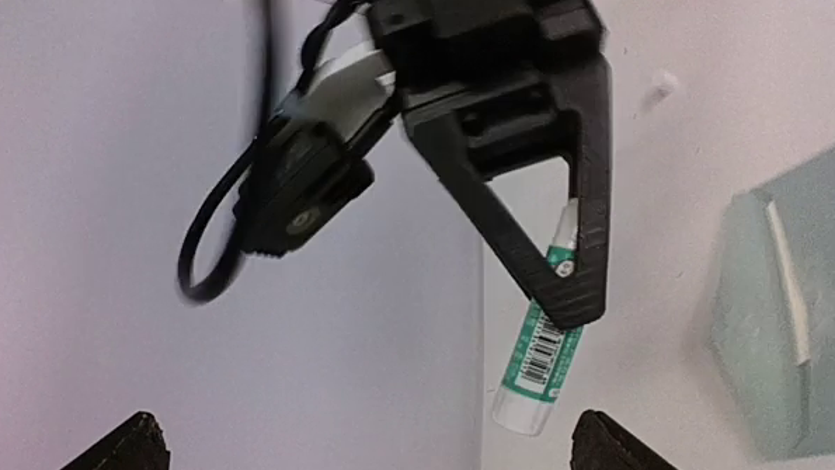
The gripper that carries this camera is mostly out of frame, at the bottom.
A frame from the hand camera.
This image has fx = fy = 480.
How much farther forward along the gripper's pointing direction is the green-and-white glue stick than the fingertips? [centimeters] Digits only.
3.1
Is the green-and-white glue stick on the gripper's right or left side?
right
